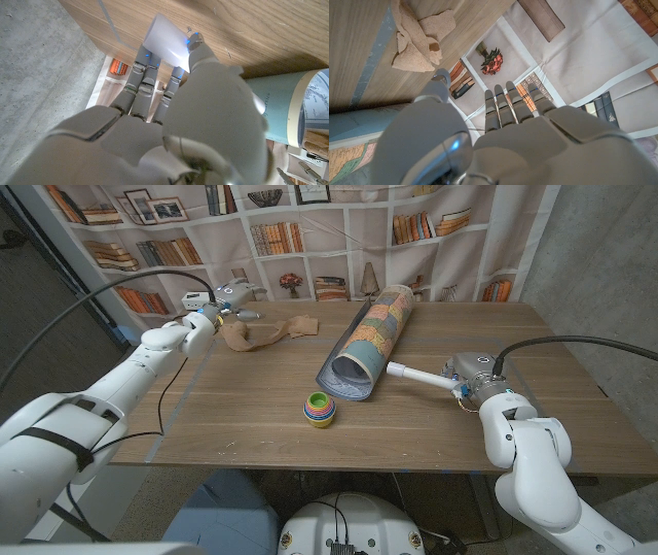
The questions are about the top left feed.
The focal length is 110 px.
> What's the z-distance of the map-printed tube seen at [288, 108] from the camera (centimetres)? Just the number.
19.7
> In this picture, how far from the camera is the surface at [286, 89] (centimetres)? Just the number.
20.6
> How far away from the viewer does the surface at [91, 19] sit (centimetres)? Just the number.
42.6
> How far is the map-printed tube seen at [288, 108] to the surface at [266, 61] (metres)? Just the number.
0.104
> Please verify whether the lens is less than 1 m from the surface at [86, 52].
yes
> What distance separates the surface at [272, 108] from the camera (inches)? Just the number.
8.5
